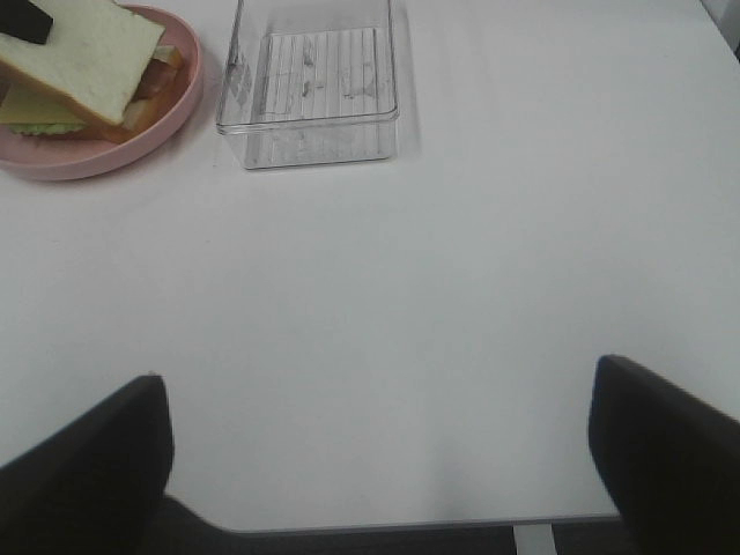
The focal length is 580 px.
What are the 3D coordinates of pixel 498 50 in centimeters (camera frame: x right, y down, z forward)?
(11.0, -17.7, 50.0)

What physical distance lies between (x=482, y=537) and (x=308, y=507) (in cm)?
9.1

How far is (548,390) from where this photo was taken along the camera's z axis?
0.329 metres

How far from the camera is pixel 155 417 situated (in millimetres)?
112

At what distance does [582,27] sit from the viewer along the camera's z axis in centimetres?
50.6

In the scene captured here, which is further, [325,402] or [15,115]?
[15,115]

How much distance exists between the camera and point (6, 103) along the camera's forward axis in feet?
1.531

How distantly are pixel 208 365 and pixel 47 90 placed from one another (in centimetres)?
24.0

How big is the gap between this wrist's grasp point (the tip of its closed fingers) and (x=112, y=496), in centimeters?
5.0

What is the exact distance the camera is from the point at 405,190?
42.0cm

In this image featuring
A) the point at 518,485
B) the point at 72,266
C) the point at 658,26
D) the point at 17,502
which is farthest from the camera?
the point at 658,26

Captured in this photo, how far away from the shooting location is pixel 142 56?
464 millimetres

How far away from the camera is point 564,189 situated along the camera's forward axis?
1.339 ft

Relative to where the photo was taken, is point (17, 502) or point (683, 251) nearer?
point (17, 502)

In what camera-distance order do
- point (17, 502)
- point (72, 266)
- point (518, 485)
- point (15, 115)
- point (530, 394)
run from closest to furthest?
point (17, 502)
point (518, 485)
point (530, 394)
point (72, 266)
point (15, 115)

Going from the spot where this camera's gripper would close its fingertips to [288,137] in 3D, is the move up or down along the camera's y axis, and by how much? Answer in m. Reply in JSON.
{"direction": "up", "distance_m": 0.117}

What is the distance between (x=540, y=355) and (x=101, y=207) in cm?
33.0

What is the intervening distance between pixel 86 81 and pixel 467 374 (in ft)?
1.135

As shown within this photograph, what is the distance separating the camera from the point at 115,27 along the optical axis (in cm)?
45.2

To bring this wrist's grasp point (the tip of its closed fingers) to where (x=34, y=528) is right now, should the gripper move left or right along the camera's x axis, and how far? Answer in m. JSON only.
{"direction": "left", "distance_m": 0.043}

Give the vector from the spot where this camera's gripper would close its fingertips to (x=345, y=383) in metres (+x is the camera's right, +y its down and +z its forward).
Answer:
(-0.015, 0.044, 0.221)

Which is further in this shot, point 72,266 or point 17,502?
point 72,266

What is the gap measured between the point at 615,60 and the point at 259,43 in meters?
0.309

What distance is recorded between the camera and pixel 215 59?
530mm

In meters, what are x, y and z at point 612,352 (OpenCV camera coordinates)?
(0.140, 0.055, 0.338)

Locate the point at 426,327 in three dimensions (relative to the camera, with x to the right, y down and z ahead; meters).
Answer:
(0.034, 0.044, 0.357)

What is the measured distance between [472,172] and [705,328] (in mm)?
180
